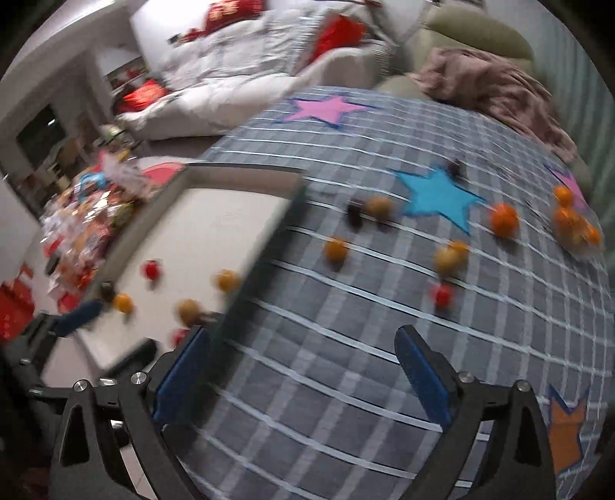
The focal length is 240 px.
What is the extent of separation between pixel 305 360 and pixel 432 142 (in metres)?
0.375

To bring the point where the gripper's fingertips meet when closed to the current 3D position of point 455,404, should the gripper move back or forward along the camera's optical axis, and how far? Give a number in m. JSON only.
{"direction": "back", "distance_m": 0.073}

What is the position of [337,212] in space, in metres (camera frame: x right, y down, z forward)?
(0.038, -0.054, 0.251)

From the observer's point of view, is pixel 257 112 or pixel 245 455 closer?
pixel 245 455

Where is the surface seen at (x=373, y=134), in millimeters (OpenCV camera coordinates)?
(119, -212, 338)

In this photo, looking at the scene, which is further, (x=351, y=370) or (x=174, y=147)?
(x=174, y=147)

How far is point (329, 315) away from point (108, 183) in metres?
1.010

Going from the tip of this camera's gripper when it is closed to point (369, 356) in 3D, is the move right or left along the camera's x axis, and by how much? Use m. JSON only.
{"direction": "right", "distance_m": 0.051}

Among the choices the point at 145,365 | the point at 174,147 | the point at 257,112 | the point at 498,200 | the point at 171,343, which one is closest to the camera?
the point at 145,365

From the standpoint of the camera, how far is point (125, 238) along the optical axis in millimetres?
251

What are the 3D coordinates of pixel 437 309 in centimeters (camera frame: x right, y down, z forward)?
(11.6, 3.9, 17.5)

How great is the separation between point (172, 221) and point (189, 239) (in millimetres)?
59

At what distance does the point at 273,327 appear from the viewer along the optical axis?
192 millimetres

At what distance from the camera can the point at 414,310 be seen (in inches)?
7.05

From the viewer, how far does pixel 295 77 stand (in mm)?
869

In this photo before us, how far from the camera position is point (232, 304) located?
183 mm

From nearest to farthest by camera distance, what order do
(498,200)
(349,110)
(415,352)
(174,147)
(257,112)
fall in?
(415,352)
(498,200)
(349,110)
(257,112)
(174,147)

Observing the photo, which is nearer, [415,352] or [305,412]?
[415,352]

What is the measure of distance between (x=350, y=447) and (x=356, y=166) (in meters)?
0.310

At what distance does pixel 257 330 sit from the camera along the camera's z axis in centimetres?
19.3

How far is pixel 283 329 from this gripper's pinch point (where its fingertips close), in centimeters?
6.5

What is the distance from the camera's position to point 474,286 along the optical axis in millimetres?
178

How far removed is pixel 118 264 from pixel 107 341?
0.105m

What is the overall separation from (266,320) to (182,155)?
1956 millimetres

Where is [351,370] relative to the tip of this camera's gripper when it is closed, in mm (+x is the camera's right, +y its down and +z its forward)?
(36, 45, 34)

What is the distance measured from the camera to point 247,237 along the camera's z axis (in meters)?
0.248

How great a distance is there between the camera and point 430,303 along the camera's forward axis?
0.589 ft
